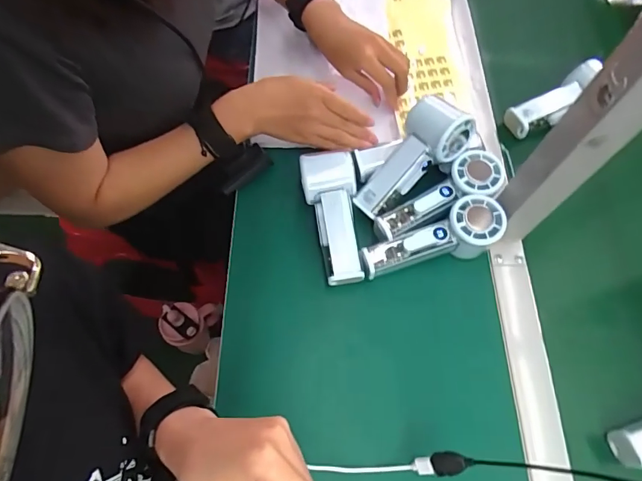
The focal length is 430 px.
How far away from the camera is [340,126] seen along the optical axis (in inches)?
20.16

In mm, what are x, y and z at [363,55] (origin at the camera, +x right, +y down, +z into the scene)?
(53, -231, 532)

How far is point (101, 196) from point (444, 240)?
38.3cm

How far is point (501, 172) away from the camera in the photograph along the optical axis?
0.484 m

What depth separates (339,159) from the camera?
49.6cm

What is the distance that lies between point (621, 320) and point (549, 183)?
0.475 meters

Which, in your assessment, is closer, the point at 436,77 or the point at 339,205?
the point at 339,205

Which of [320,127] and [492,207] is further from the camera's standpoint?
[320,127]

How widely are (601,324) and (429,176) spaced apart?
46.2 centimetres

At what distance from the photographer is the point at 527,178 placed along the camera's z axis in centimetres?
43.2

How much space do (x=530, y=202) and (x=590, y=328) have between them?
466mm

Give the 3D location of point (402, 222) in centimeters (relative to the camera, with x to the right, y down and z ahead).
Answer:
(9.1, -2.0, 47.9)

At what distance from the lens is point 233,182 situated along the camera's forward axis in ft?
1.675

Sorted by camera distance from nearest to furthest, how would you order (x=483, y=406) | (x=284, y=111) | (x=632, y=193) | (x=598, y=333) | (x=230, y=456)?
1. (x=230, y=456)
2. (x=483, y=406)
3. (x=284, y=111)
4. (x=598, y=333)
5. (x=632, y=193)

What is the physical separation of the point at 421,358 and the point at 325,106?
0.301 m

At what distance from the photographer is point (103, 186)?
47.8cm

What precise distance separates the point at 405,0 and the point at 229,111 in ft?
1.346

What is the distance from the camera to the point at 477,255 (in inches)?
19.38

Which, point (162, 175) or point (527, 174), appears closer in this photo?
point (527, 174)

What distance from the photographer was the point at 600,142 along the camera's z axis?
344mm

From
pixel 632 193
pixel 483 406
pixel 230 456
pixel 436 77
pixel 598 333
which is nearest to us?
pixel 230 456

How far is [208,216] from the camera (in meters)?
0.537

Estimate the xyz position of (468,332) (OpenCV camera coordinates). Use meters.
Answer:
(0.156, 0.096, 0.456)
